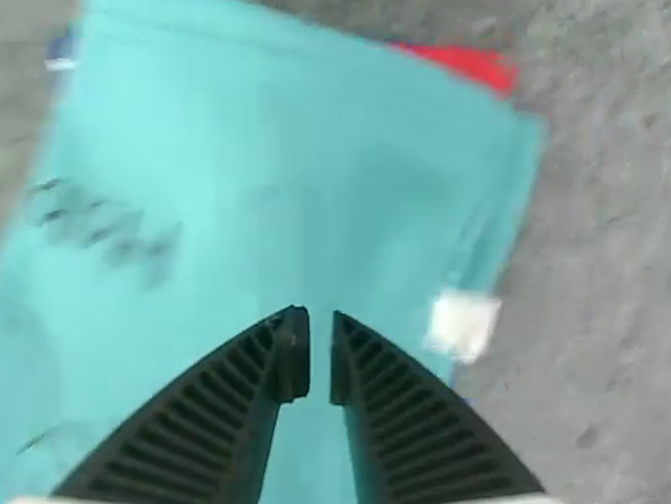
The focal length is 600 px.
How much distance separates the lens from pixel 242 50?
0.160 meters

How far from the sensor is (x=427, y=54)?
220 millimetres

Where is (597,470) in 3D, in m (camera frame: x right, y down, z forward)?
(0.109, 0.090, 0.253)

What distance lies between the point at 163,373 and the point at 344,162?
7.8 cm

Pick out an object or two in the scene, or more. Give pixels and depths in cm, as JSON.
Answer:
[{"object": "teal shirt", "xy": [251, 176], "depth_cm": 16.5}]

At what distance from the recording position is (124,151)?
171mm

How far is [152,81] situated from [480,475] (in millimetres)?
135

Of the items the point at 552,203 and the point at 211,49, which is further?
the point at 552,203

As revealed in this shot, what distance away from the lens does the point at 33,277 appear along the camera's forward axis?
0.172 meters

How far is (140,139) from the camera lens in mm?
171

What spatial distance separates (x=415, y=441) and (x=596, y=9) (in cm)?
19.9

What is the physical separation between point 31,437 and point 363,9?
0.176m

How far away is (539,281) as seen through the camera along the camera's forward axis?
240mm

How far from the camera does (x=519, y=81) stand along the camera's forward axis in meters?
0.230

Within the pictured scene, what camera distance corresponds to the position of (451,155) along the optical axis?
16.0 centimetres

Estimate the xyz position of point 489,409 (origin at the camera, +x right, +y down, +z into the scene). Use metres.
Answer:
(0.063, 0.064, 0.247)

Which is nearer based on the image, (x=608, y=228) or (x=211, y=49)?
(x=211, y=49)
